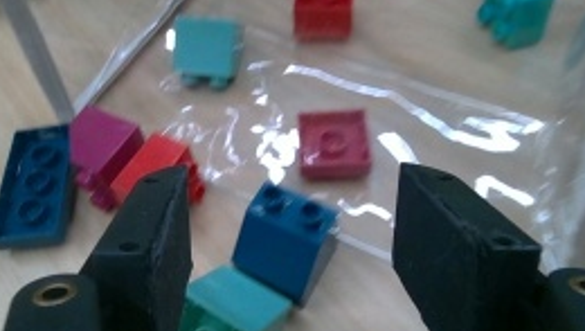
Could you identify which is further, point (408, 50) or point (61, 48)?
point (61, 48)

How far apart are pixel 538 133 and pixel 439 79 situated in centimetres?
5.3

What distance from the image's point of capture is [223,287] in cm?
17.5

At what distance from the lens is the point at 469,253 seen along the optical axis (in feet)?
0.250

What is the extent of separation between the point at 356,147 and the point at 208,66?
0.291 ft

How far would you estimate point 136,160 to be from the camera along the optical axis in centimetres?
19.8

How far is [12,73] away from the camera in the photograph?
0.282 meters

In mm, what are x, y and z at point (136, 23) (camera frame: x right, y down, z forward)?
(-99, -90, 303)

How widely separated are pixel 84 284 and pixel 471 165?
19.4 cm

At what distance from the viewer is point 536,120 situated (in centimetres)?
23.9

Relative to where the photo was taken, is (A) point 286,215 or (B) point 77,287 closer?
(B) point 77,287

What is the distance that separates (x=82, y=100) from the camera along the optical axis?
0.845ft

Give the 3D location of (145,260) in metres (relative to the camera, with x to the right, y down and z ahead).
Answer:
(-0.021, 0.014, 0.069)

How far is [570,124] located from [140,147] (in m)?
0.198

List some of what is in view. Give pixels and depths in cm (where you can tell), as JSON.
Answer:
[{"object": "magenta brick", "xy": [104, 145], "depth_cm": 20.5}, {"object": "flat dark blue six-stud plate", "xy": [34, 185], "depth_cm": 22.3}, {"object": "red brick", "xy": [154, 165]}, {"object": "dark pink brick", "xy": [334, 140], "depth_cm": 22.6}, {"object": "turquoise brick", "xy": [518, 1], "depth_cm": 24.6}, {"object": "pale teal brick", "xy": [208, 46], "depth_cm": 24.9}]

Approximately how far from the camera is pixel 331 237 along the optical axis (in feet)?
0.627

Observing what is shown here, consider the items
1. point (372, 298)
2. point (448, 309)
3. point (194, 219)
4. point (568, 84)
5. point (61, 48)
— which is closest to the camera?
point (448, 309)

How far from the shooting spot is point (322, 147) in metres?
0.221
